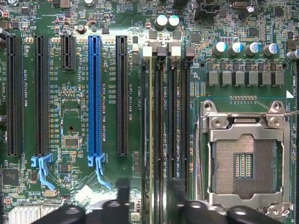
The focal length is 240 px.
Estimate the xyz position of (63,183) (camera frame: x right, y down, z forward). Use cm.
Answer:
(-6.7, 5.6, 18.7)

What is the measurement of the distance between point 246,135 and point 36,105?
0.540ft

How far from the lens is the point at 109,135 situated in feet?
0.62

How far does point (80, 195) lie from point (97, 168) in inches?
1.28

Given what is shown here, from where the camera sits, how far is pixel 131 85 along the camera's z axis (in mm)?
188

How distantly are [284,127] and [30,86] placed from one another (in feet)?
0.66

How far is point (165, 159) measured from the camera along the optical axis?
0.19 metres

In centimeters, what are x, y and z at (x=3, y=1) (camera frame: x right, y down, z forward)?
(-11.3, -8.5, 17.7)

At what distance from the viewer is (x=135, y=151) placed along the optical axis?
0.626 ft

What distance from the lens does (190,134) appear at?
19.4 centimetres

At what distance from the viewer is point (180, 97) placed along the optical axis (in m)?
0.19

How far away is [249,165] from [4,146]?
0.19 meters

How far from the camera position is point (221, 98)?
0.641ft

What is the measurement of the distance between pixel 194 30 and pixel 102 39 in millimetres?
73

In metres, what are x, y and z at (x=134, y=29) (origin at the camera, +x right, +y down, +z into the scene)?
(-0.012, -0.064, 0.187)

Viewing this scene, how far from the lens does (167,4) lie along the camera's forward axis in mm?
189

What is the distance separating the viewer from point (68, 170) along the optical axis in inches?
7.36

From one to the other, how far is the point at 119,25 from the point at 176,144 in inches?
4.05
